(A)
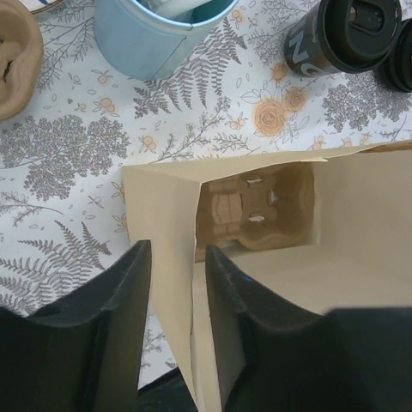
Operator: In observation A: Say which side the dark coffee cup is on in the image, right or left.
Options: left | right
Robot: right
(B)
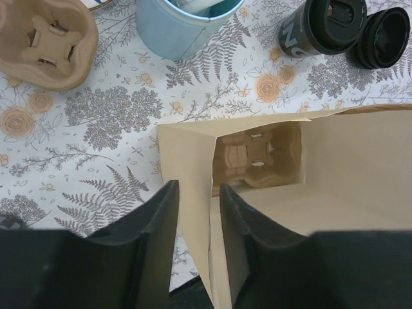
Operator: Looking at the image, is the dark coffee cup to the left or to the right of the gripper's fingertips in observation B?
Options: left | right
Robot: right
